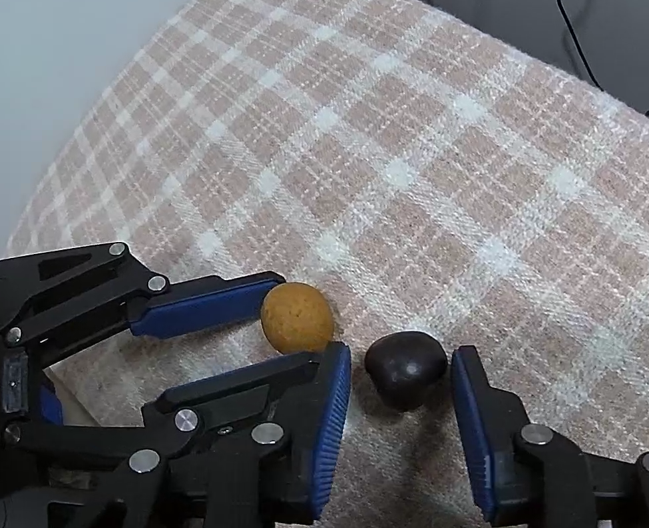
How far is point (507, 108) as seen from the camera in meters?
0.141

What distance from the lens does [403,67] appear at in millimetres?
165

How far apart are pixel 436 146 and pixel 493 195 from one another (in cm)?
3.0

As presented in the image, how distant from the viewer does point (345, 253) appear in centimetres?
15.3

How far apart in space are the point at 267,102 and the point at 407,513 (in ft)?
0.619

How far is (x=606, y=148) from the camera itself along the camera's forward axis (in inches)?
4.78

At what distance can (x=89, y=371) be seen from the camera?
194 mm

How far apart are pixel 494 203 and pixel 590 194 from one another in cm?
3.6

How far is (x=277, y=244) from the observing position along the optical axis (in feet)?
0.548

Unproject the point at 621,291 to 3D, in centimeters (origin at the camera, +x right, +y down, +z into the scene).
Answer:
(9.6, 1.0, 10.9)

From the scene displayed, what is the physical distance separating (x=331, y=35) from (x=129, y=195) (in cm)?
14.4

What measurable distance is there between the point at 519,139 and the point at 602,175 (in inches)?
1.36

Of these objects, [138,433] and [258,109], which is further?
[258,109]

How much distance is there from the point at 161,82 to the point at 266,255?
0.548 feet

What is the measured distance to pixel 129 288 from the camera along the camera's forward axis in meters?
0.140

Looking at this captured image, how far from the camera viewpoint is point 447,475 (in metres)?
0.118

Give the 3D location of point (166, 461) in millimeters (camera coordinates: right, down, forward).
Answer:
(-34, 40, 73)

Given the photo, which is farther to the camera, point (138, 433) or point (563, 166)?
point (563, 166)

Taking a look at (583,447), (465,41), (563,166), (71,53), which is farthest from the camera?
(71,53)

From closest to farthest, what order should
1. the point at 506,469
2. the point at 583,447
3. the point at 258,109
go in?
1. the point at 506,469
2. the point at 583,447
3. the point at 258,109

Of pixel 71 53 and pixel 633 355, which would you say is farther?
pixel 71 53

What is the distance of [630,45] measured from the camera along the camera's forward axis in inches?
9.42

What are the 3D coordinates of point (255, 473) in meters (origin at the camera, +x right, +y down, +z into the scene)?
(-0.014, 0.038, 0.069)
